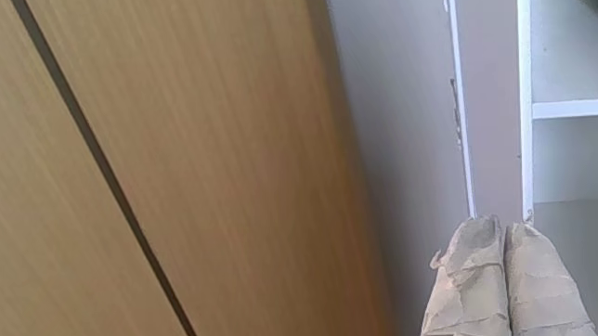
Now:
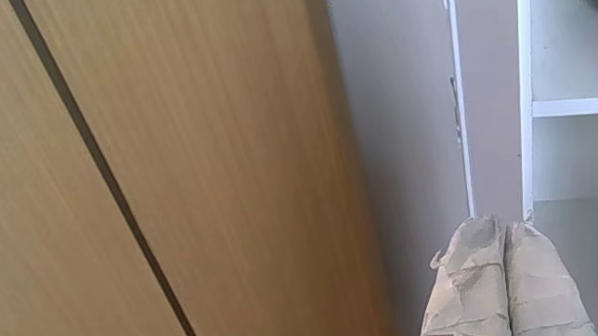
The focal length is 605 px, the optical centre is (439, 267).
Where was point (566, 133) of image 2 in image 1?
[567, 134]
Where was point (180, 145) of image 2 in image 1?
[181, 145]
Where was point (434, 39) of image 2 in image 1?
[434, 40]
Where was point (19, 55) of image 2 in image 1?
[22, 55]
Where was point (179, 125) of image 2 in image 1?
[180, 125]
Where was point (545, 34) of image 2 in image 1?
[545, 36]
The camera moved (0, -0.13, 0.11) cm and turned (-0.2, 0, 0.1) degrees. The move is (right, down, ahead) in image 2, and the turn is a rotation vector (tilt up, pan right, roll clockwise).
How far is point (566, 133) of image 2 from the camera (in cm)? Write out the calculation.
In image 1: (567, 134)
Lens distortion: small
With the camera's turn undone = (567, 134) rotated by (0.2, 0, -0.1) degrees = (567, 132)
Parallax in x = 567 - 566 = 1 px, too small to triangulate
Depth ≈ 107.7 cm
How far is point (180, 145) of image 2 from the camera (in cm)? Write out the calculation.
In image 1: (181, 145)
Lens distortion: small
With the camera's turn undone = (181, 145) rotated by (0.2, 0, -0.1) degrees = (181, 143)
Parallax in y = 143 - 145 = -2 px, too small to triangulate
Depth ≈ 33.4 cm
